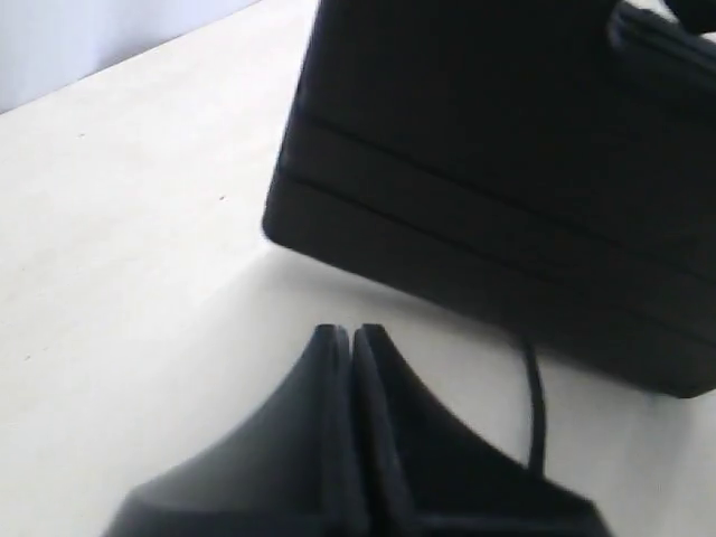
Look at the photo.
What distance separates the case seen at (503, 168) from the camera?
8.5 inches

how far between pixel (130, 420) and the case seen at (503, 168)
8.7 inches

Would you say pixel (184, 180) is behind pixel (545, 373), depth-wise, from the camera's view? Reply YES or NO.
YES

depth from camera for pixel (312, 205)
10.3 inches

